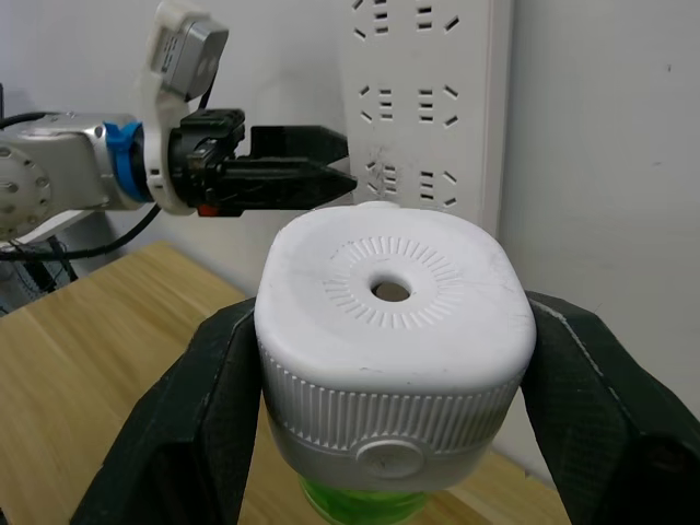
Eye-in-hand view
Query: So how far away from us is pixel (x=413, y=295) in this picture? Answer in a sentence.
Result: Pixel (x=413, y=295) appears at a camera distance of 8.8 centimeters.
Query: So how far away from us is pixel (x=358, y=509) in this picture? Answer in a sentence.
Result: Pixel (x=358, y=509) appears at a camera distance of 10.1 centimeters.
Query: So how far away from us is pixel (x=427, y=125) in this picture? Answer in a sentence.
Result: Pixel (x=427, y=125) appears at a camera distance of 20.5 centimeters.
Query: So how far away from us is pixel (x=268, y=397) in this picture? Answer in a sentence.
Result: Pixel (x=268, y=397) appears at a camera distance of 8.3 centimeters.
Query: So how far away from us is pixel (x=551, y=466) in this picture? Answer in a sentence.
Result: Pixel (x=551, y=466) appears at a camera distance of 7.7 centimeters.
